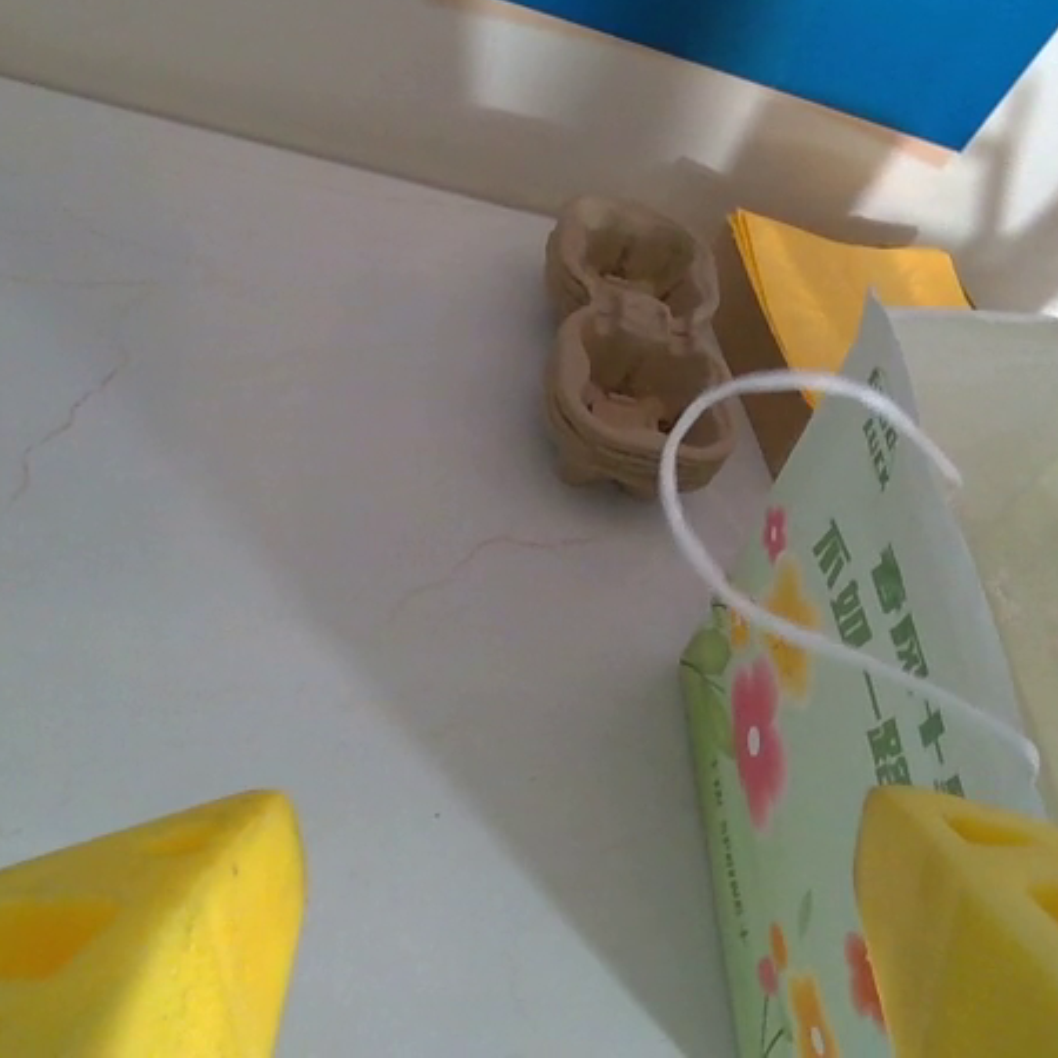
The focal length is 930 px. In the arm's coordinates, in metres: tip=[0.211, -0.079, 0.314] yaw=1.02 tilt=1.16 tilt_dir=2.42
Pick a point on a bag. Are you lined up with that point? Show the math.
Bag: at (868, 661)
Where the gripper would land if lowered vertically: below the picture
Error right in the picture ≈ 0.133 m
Error up in the picture ≈ 0.099 m
Picture right, in the arm's axes = (cos(yaw), sin(yaw)) = (cos(1.02), sin(1.02)) = (0.523, 0.852)
Picture up, in the arm's axes = (-sin(yaw), cos(yaw)) = (-0.852, 0.523)
Move = error right × picture right + error up × picture up = 0.133 × (0.523, 0.852) + 0.099 × (-0.852, 0.523) = (-0.015, 0.165) m
Goal = tip + move = (0.211, -0.079) + (-0.015, 0.165) = (0.196, 0.086) m
Distance to move = √((-0.015)² + 0.165²) = 0.166 m
Lined up (within 0.02 m)? 0.166 ≥ 0.02, so no
